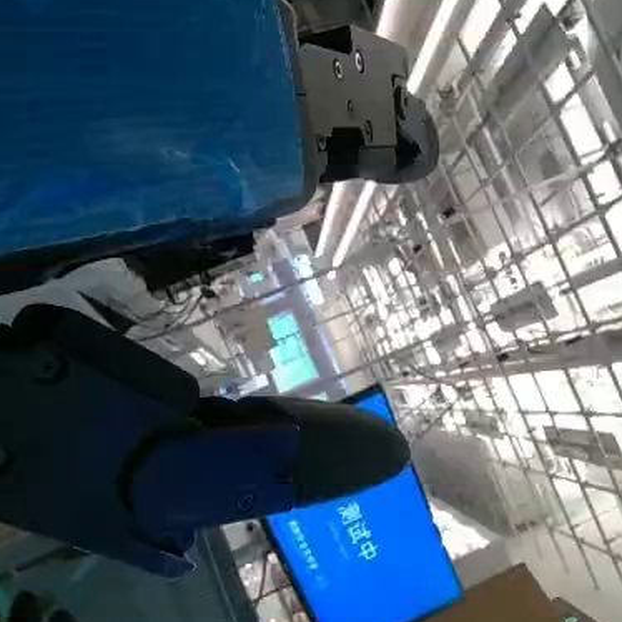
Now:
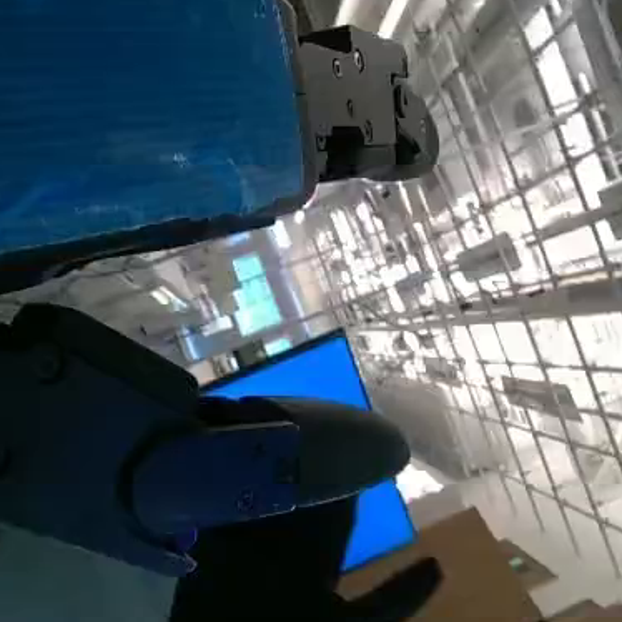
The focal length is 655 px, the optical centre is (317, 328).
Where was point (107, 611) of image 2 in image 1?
out of view
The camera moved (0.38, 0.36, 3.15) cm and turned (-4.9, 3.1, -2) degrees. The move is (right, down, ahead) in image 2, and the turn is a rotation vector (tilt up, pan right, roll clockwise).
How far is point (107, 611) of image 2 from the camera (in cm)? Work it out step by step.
Match in image 1: out of view, so can't triangulate
Estimated depth ≈ 108.6 cm
